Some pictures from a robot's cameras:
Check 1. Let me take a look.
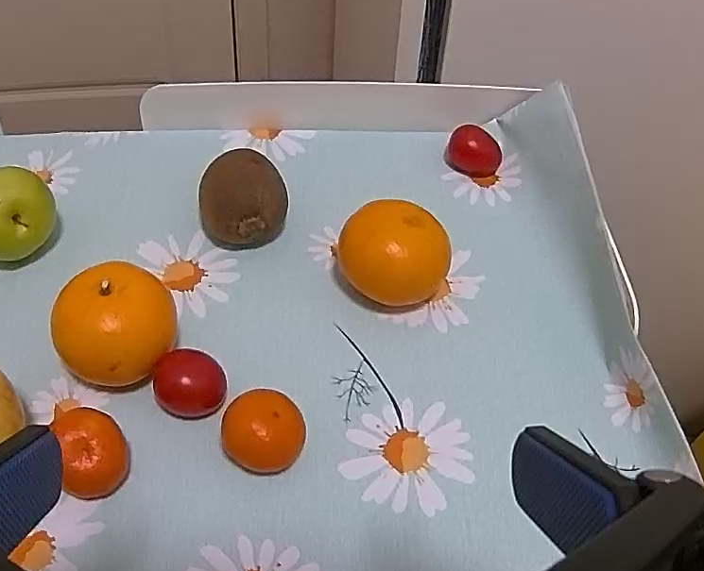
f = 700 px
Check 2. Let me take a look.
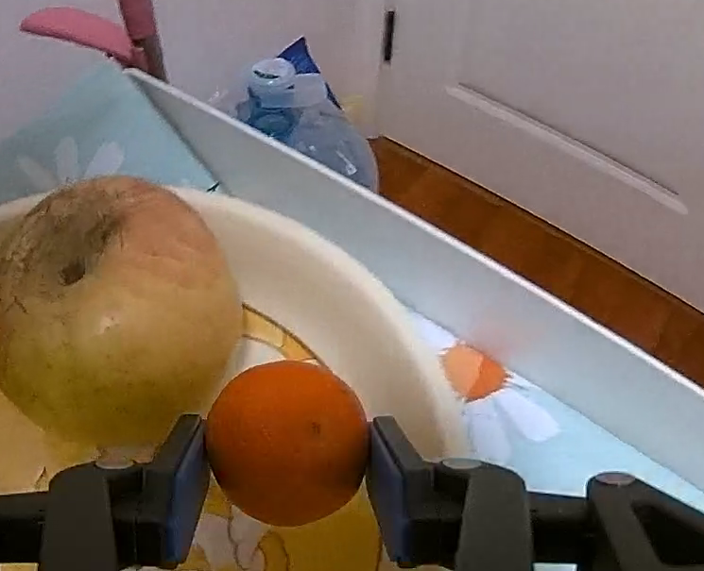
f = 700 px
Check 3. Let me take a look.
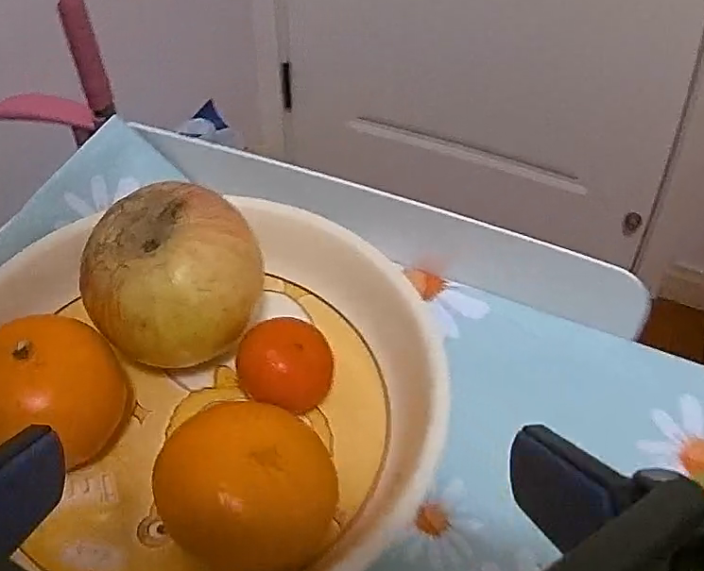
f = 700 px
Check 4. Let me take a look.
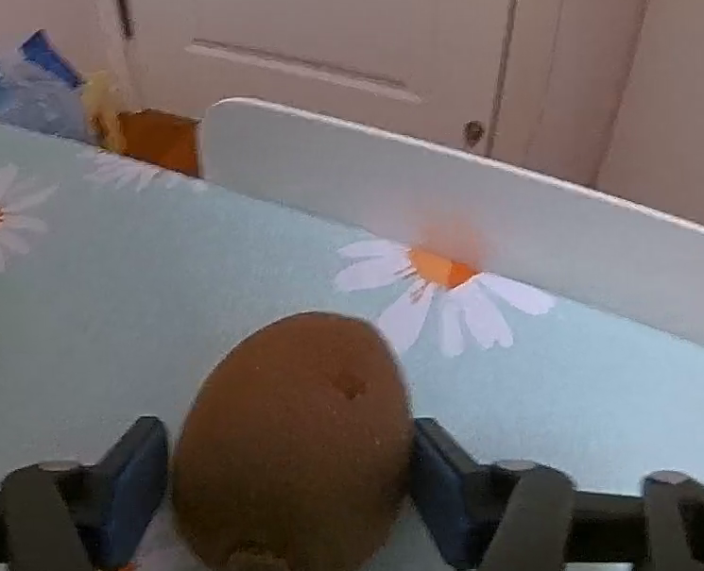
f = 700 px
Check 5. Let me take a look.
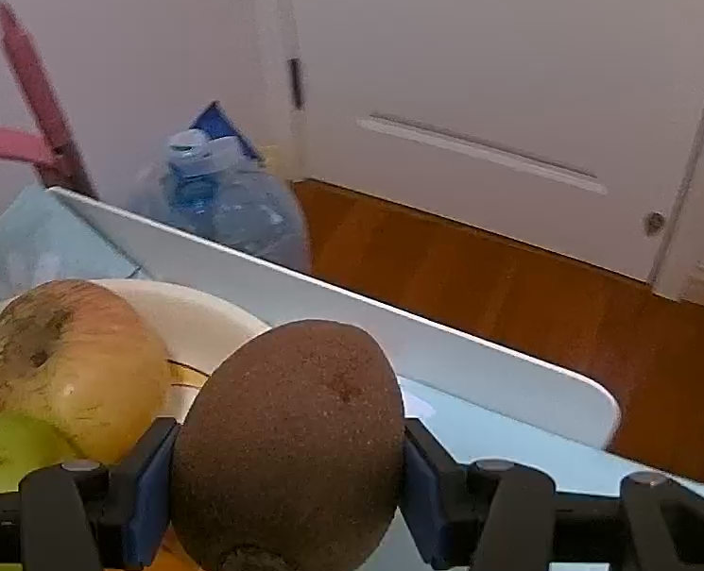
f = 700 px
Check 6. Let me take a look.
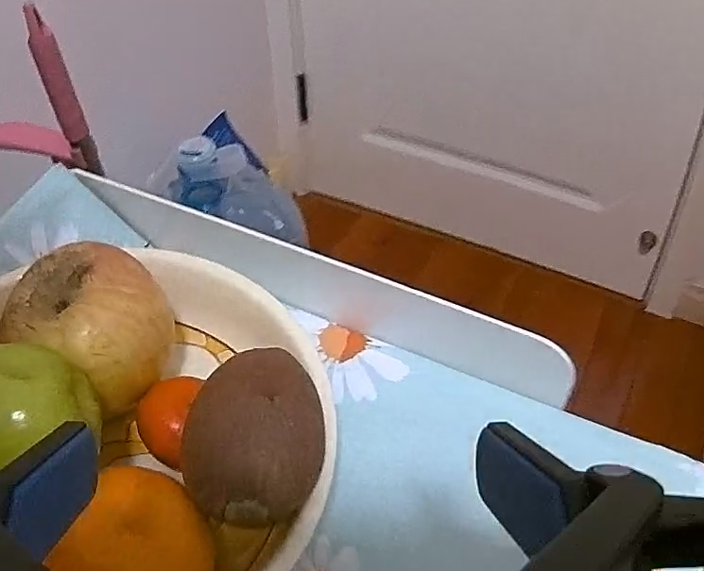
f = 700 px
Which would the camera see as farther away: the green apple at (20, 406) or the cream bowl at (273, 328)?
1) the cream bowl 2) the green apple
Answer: 1
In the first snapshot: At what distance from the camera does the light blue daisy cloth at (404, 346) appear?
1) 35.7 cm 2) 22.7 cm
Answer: 1
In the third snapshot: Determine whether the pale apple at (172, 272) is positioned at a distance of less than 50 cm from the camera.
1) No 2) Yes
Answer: 2
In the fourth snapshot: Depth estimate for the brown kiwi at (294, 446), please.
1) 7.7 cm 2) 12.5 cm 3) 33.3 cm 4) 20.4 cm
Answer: 2
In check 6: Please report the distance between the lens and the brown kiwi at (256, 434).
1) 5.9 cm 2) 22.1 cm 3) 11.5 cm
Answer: 2
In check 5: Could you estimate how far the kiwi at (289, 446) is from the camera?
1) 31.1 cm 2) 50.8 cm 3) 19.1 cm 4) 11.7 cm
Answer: 4
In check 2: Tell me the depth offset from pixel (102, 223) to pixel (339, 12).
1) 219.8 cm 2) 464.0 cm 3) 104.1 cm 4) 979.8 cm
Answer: 3
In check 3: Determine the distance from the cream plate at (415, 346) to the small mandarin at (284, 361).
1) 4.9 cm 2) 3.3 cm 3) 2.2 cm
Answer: 1
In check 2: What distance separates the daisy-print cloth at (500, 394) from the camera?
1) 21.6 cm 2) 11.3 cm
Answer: 1
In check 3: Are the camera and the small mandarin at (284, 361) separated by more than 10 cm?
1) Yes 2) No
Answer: 1
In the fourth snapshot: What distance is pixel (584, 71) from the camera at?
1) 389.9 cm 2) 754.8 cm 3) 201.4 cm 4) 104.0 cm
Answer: 4
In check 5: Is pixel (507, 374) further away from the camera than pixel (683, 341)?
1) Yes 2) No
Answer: 2
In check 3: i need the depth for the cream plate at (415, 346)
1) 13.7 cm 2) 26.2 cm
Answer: 2
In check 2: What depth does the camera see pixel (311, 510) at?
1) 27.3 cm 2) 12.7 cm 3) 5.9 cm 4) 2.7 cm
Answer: 2
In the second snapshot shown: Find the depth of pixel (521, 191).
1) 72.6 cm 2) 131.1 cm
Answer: 2
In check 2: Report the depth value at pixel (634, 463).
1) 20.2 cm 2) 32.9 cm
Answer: 1
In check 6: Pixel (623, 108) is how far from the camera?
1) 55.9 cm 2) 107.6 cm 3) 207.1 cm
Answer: 2
